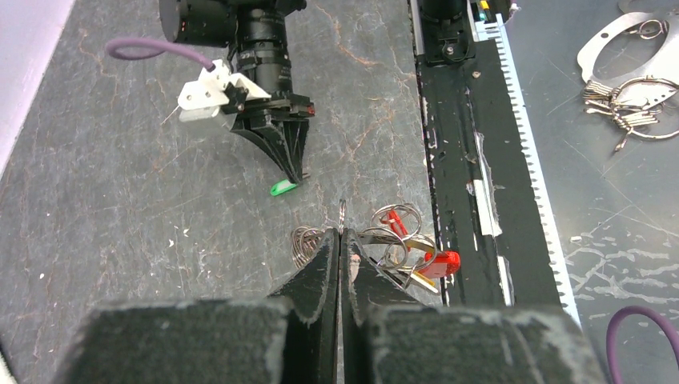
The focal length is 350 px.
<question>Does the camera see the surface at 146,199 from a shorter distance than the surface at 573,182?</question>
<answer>No</answer>
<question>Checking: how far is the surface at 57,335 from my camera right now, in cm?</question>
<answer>44.9</answer>
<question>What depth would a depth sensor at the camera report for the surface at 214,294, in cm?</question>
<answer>42.9</answer>
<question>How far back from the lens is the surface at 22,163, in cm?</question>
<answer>58.5</answer>
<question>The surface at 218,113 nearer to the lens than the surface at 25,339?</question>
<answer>Yes</answer>
